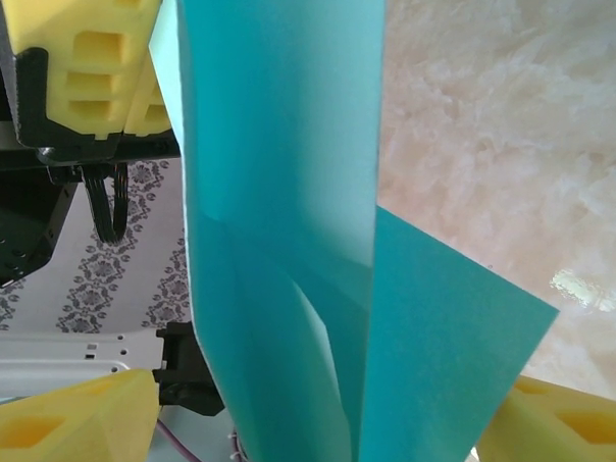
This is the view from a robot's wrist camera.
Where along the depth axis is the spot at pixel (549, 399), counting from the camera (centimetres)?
7.2 cm.
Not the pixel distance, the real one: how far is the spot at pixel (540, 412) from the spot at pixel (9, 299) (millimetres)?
768 mm.
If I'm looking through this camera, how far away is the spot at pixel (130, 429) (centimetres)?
8.1 cm.
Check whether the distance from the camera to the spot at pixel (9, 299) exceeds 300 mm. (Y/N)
Y.
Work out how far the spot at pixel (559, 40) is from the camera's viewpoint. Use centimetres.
32.5 cm.
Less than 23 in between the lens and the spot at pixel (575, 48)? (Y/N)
Y.
